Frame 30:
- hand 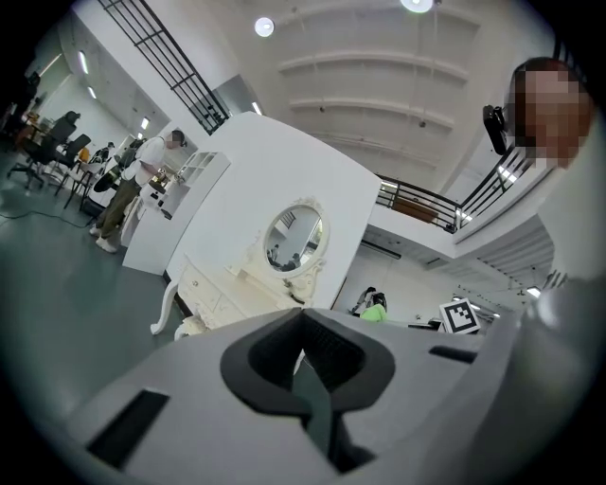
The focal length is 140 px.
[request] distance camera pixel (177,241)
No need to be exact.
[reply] 1.5m
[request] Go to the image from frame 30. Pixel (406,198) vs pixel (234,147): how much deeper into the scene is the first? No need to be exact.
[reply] 0.5m
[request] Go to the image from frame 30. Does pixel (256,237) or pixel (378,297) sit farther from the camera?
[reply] Pixel (378,297)
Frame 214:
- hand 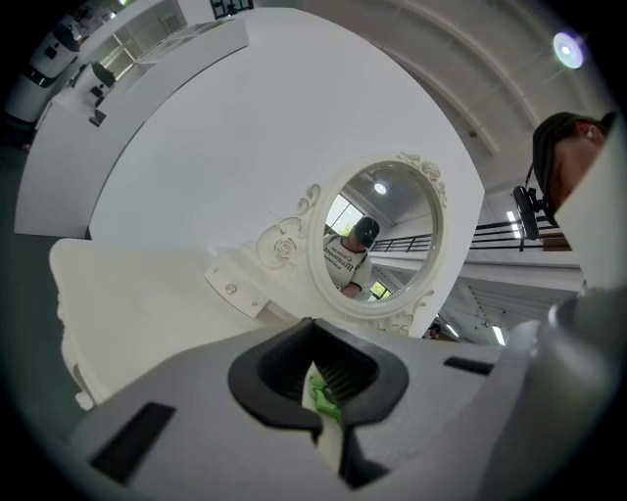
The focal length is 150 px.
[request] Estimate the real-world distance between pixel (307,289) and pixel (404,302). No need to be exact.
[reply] 0.4m
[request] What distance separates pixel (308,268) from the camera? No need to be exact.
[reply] 0.4m
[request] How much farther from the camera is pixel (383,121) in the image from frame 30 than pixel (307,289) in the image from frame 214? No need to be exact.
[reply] 2.9m
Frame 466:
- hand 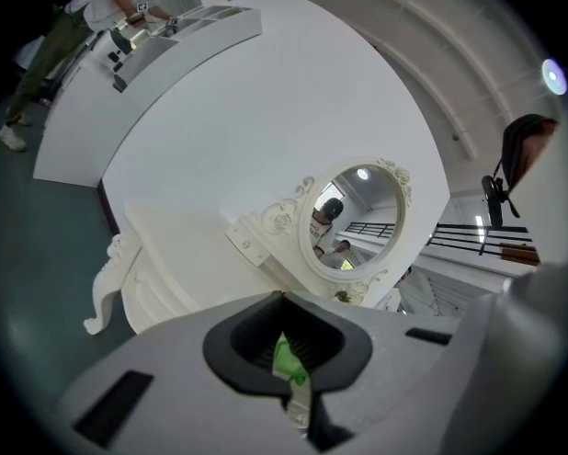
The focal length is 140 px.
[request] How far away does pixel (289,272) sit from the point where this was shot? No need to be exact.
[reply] 0.5m
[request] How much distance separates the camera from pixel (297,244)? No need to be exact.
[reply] 0.6m
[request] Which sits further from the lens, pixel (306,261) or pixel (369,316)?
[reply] Pixel (306,261)
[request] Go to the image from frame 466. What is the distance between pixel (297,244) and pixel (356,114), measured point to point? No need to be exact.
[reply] 0.8m
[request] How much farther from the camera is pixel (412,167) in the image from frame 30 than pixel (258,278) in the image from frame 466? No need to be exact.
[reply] 3.5m
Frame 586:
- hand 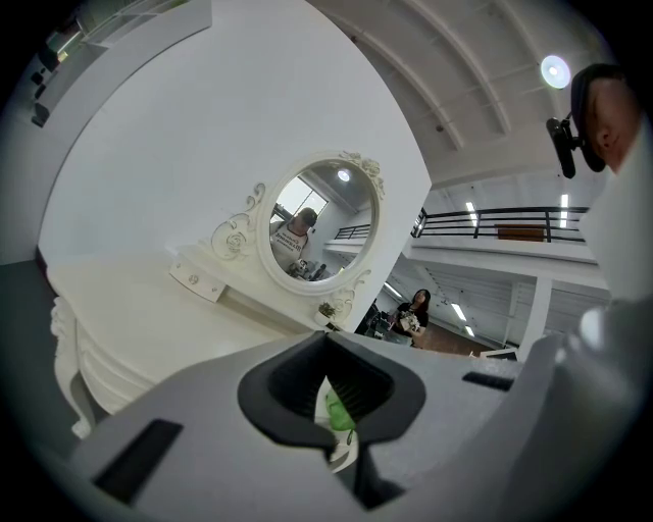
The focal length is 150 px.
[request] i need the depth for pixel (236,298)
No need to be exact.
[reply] 0.5m
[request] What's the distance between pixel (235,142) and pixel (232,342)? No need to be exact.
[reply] 0.7m
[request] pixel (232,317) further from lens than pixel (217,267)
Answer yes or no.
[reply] No
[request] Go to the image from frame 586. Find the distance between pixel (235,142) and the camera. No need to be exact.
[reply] 0.5m
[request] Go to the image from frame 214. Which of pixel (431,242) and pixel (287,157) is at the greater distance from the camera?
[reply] Pixel (431,242)
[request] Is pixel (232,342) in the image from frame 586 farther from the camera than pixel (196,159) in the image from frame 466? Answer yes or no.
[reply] No
